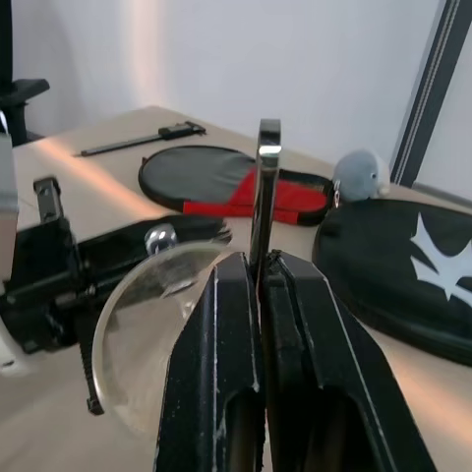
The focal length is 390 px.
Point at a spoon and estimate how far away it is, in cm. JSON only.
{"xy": [266, 187], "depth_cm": 7.3}
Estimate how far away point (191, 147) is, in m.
0.639
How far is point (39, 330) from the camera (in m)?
0.183
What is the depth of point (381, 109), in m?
0.760
